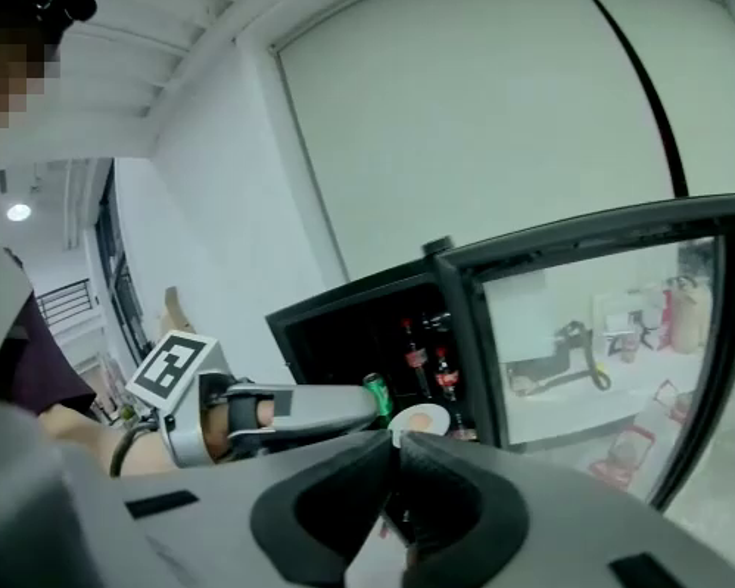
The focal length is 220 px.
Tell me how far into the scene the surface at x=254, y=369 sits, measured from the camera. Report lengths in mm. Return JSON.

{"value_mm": 1289}

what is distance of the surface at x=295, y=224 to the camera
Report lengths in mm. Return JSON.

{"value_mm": 916}

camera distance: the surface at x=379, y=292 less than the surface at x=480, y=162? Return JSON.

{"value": true}

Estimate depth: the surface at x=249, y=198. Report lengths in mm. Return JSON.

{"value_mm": 997}

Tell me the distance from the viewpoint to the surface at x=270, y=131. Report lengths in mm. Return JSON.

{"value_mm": 862}

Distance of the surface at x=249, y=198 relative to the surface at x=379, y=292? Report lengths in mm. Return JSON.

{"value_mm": 1009}

